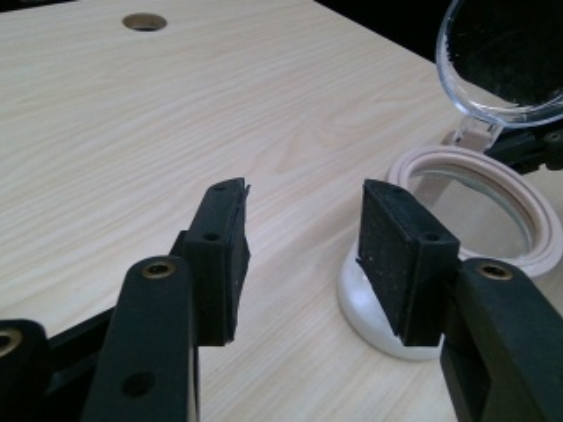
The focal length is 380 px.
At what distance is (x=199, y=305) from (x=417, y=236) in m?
0.048

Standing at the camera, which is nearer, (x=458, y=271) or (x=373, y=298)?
(x=458, y=271)

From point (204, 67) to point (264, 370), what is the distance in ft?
1.005

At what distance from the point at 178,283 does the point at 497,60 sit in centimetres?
20.2

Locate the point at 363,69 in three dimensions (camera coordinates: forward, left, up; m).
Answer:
(0.437, -0.094, 0.162)

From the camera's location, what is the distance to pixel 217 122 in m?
0.333

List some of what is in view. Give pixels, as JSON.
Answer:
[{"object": "see-through lid", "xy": [542, 57]}]

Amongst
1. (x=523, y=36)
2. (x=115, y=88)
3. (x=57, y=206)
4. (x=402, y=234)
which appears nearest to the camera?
(x=402, y=234)

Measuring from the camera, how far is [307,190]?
29.4 cm

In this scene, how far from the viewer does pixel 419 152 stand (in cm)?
19.6

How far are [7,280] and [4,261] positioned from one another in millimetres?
14

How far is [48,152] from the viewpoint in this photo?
0.281 metres

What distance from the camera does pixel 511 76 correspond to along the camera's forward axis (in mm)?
196

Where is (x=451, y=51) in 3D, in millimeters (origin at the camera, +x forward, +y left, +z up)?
(198, -88, 83)

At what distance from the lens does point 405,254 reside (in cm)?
8.1

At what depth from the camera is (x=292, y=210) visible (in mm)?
278

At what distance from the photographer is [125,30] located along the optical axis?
16.39 inches

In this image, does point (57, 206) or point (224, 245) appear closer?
point (224, 245)
